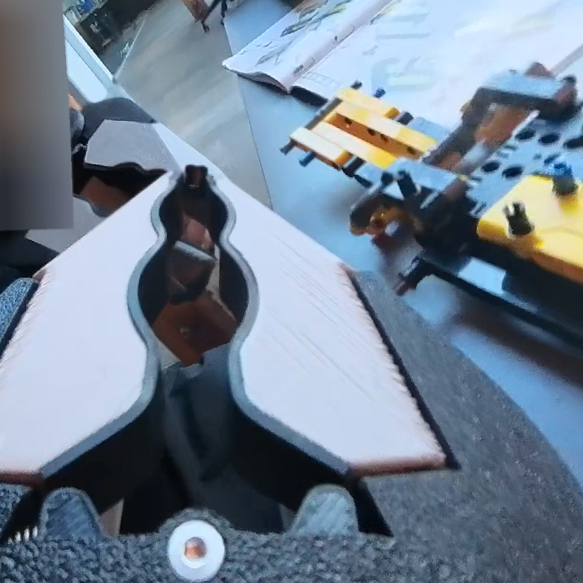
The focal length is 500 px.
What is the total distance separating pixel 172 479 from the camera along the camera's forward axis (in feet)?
0.949

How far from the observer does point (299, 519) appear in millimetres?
63

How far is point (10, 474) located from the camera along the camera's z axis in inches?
2.38

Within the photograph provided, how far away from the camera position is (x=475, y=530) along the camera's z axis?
0.066m

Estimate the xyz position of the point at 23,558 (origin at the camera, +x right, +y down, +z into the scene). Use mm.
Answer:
(-28, 27, 50)

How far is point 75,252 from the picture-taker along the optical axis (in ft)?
0.311

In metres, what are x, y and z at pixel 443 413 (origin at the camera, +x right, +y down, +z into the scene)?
(0.020, 0.016, 0.079)

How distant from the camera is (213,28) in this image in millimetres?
3965

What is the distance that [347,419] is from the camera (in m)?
0.075

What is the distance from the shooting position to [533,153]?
0.171 metres

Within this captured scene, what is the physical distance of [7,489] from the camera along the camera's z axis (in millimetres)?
59

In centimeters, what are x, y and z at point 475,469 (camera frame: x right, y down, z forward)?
(2.2, 2.2, 7.3)
